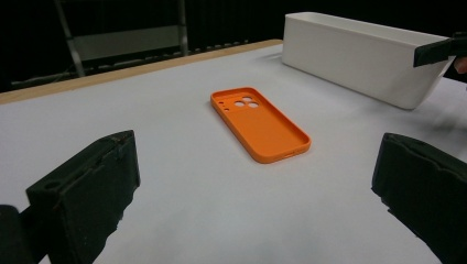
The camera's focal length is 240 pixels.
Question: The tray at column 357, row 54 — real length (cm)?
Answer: 26.1

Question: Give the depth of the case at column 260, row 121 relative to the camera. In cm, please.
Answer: 31.9

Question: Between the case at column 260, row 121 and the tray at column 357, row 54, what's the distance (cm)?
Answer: 20.9

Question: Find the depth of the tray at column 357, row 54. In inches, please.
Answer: 15.1

